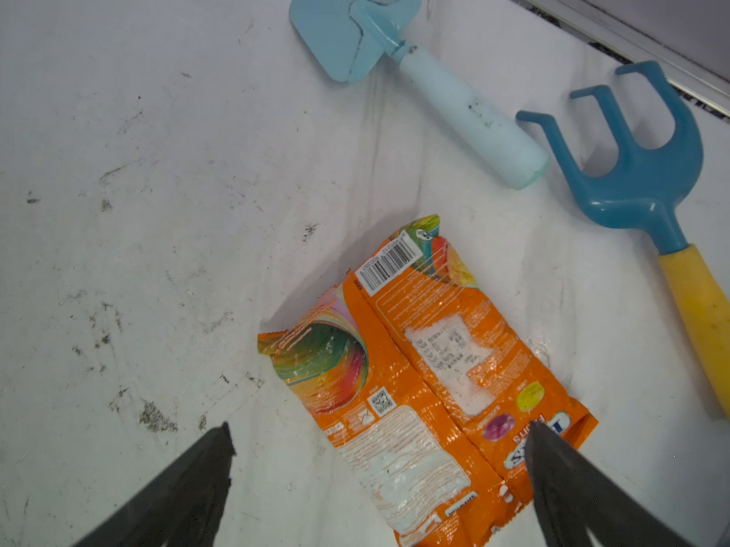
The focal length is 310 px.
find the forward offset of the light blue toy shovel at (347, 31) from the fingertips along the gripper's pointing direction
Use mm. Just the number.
162
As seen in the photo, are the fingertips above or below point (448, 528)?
above
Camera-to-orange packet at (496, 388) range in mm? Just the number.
162
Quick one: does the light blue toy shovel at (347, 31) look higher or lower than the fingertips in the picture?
higher
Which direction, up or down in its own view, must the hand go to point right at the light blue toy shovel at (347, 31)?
up
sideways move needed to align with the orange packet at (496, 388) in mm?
right by 63
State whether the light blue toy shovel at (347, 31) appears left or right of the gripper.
left
